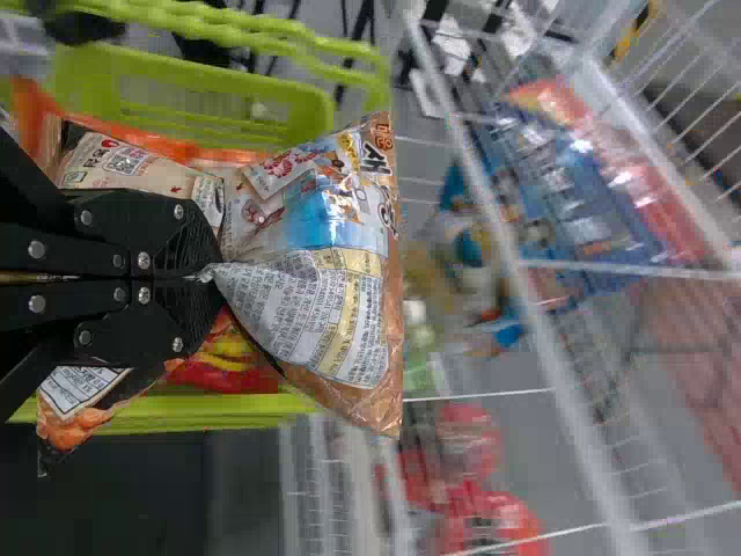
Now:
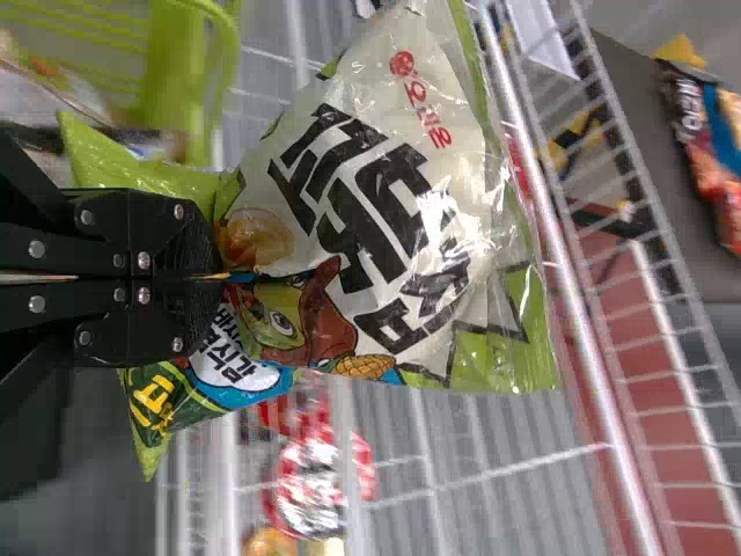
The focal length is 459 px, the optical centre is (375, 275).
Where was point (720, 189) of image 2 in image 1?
out of view
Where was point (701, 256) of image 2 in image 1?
out of view
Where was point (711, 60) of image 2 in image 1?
out of view
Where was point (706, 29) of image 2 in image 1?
out of view
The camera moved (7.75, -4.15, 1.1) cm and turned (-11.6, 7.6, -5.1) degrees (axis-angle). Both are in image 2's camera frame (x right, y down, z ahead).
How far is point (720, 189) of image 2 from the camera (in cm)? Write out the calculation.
In image 1: out of view, so can't triangulate
Depth ~ 112.6 cm
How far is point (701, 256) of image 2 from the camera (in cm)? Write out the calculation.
In image 1: out of view, so can't triangulate
Depth ~ 103.1 cm
